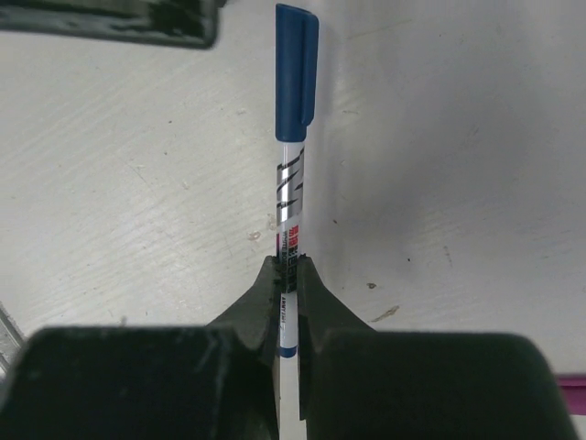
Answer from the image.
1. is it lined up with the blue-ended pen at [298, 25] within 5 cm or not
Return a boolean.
False
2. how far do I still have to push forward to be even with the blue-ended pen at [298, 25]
About 3.0 cm.
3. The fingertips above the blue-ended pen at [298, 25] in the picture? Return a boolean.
False.
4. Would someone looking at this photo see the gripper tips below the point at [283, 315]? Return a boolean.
False.
